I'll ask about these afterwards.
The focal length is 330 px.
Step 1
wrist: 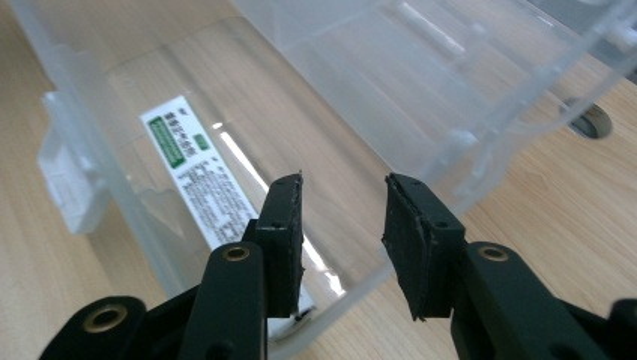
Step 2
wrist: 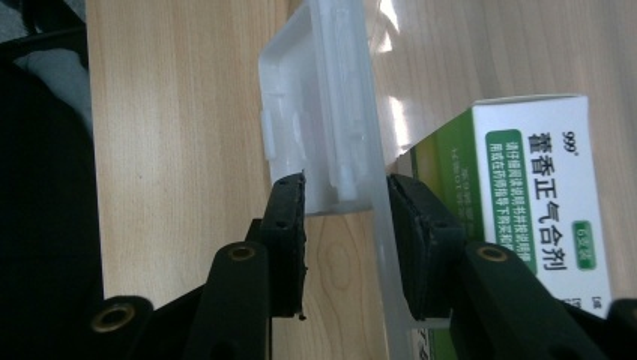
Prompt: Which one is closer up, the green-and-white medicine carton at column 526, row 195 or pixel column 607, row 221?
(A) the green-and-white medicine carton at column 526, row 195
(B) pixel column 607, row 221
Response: A

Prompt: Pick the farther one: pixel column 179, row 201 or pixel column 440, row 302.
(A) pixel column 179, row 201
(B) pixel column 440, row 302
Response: A

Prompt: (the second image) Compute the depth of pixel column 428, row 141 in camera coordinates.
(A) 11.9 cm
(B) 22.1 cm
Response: A

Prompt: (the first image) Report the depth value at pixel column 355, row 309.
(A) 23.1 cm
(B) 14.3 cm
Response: A

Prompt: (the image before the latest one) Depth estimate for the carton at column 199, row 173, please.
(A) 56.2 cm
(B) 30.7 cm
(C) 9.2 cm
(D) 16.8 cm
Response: D

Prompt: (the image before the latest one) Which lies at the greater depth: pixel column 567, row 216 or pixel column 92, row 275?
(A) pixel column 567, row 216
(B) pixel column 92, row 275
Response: A

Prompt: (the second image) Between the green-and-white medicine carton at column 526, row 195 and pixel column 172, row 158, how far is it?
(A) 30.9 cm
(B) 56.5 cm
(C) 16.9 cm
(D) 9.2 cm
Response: C

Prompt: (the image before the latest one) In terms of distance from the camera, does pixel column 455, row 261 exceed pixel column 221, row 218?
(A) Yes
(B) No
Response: B

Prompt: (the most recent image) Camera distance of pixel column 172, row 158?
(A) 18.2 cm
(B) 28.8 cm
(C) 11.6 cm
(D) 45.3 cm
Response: A

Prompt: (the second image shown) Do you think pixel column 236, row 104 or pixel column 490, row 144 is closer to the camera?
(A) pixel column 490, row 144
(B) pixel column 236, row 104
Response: A

